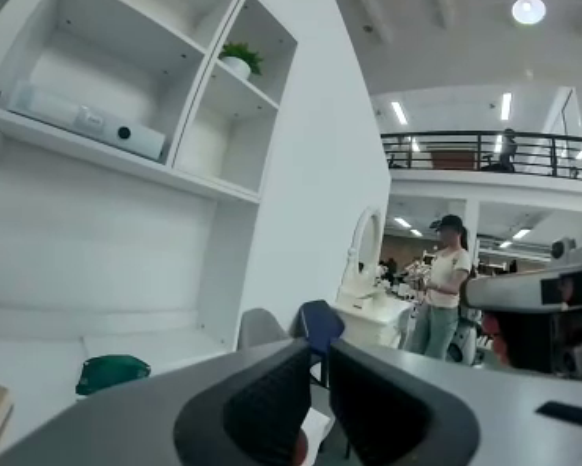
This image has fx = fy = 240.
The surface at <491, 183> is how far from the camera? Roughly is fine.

Around 303 cm.

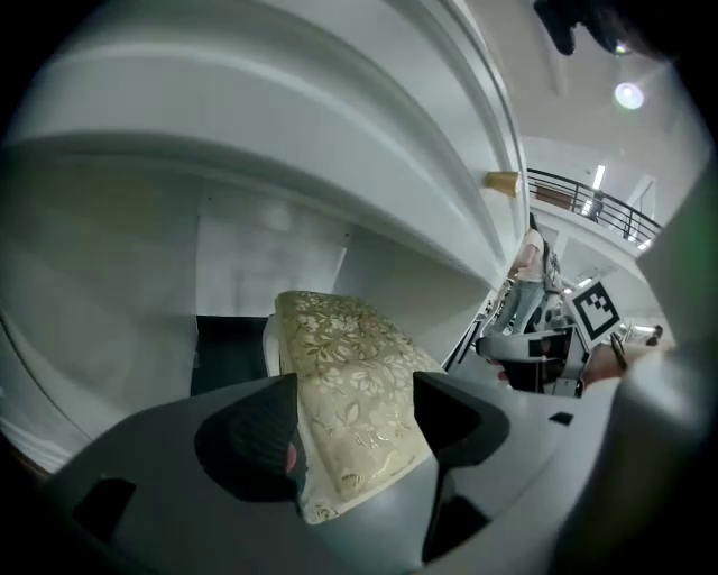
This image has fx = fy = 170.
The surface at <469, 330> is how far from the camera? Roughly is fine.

Around 116 cm.

